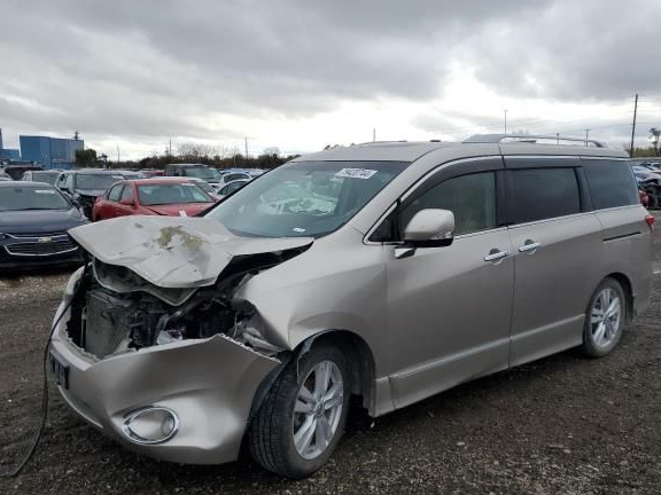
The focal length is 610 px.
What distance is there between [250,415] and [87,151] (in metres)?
70.3

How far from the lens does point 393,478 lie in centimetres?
329

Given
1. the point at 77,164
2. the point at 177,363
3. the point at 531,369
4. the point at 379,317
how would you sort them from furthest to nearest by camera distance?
the point at 77,164 > the point at 531,369 > the point at 379,317 > the point at 177,363

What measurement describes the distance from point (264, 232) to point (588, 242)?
107 inches

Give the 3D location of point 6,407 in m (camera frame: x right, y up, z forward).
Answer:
(-2.20, -1.08, 4.17)

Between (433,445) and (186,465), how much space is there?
1.44 m

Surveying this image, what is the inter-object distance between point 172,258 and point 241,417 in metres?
0.89

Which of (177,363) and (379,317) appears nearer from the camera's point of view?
(177,363)

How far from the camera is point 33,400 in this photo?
4.29 m

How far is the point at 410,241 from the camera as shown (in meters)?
3.49

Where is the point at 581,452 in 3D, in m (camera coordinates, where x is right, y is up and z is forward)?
(1.49, -1.22, 3.63)

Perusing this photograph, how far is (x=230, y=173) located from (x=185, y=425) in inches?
1087

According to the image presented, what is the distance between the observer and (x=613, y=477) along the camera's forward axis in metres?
3.34

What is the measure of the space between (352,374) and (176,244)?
1235 millimetres

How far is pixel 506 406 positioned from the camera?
4.28 metres

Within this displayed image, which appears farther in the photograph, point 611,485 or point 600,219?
point 600,219

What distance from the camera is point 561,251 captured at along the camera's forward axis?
4.69 metres

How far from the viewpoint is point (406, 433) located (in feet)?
12.5

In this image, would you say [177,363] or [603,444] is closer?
[177,363]

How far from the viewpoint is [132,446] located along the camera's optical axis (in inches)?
114

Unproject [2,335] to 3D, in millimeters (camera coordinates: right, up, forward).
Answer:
(-3164, -848, 5939)

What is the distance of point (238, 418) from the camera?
9.70ft

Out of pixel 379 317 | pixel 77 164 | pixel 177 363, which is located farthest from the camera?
pixel 77 164
